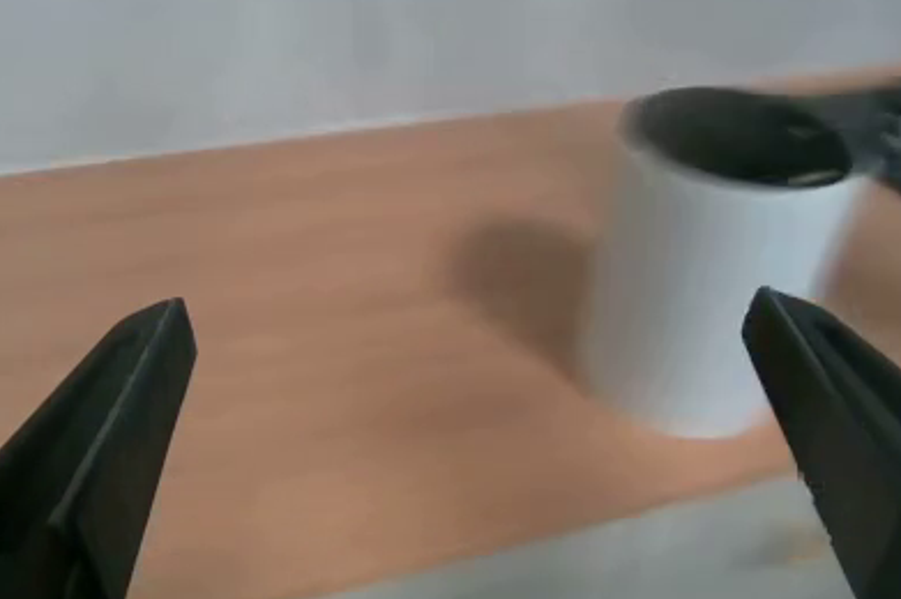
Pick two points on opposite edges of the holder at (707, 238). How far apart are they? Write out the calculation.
True size ≈ 23.4 cm
Endpoints: (633, 413), (769, 95)
Size in pixels = √((769 - 633)² + (413 - 95)²) = 346 px
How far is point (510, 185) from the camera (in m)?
0.796
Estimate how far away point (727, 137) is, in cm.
47.6
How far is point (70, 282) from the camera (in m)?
0.652
